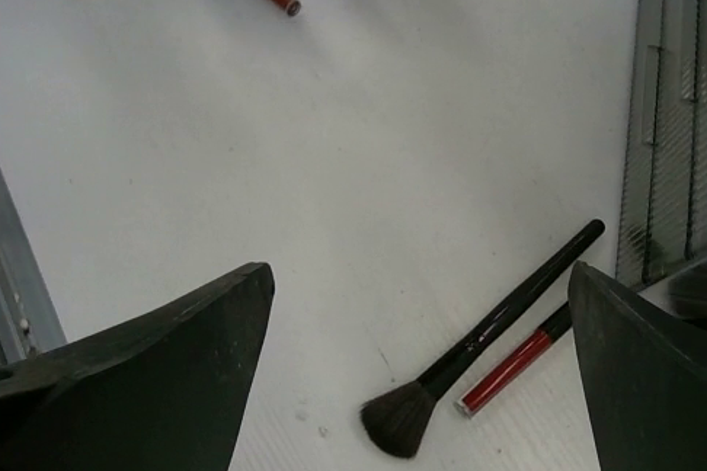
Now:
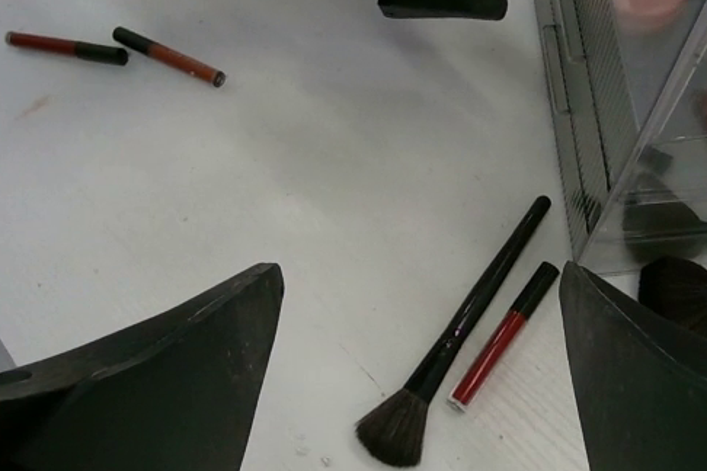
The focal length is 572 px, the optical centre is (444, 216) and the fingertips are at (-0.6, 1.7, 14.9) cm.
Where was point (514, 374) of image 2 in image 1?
[526, 393]
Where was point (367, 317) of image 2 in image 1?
[394, 299]
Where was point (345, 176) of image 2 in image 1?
[400, 148]
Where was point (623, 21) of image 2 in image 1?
out of view
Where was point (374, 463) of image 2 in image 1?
[371, 446]
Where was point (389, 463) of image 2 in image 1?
[385, 450]
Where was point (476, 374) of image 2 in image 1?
[491, 384]
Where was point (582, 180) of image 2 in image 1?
[651, 224]
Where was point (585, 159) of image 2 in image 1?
[662, 204]
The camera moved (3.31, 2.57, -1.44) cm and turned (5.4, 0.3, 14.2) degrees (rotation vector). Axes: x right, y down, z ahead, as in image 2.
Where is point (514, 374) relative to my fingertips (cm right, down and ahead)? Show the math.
Same point in image 1: (526, 393)
Lens distortion: small
Corrected for the turn = (526, 393) rotated by (-5.4, -0.3, -14.2) degrees = (575, 427)
Disparity in x = 575 - 514 = 61 px
Pixels from centre = 575 - 444 = 131 px
Depth = (focal length * move right - pixels from centre * move ahead) / disparity = (572 * 3.31 - 131 * (-1.44)) / 61 = (1893.32 - (-188.64)) / 61 = 2081.96 / 61 = 34.1 cm
Right of the camera = (x - centre x) * depth / focal length = (514 - 444) * 34.1 / 572 = 4.2 cm
Down from the camera = (y - centre y) * depth / focal length = (374 - 216) * 34.1 / 572 = 9.4 cm
From the fingertips = (right, down, depth) - fingertips = (4.2, 9.4, 34.1) - (-0.6, 1.7, 14.9) = (4.8, 7.7, 19.2) cm
Would the fingertips close on that exact spot? no
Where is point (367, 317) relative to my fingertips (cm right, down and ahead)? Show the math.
Same point in image 1: (394, 299)
Lens distortion: small
Corrected for the turn = (394, 299) rotated by (-5.4, -0.3, -14.2) degrees = (419, 365)
Disparity in x = 419 - 367 = 52 px
Pixels from centre = 419 - 444 = -25 px
Depth = (focal length * move right - pixels from centre * move ahead) / disparity = (572 * 3.31 - (-25) * (-1.44)) / 52 = (1893.32 - 36) / 52 = 1857.32 / 52 = 35.7 cm
Right of the camera = (x - centre x) * depth / focal length = (367 - 444) * 35.7 / 572 = -4.8 cm
Down from the camera = (y - centre y) * depth / focal length = (317 - 216) * 35.7 / 572 = 6.3 cm
From the fingertips = (right, down, depth) - fingertips = (-4.8, 6.3, 35.7) - (-0.6, 1.7, 14.9) = (-4.2, 4.6, 20.8) cm
Would the fingertips close on that exact spot? no
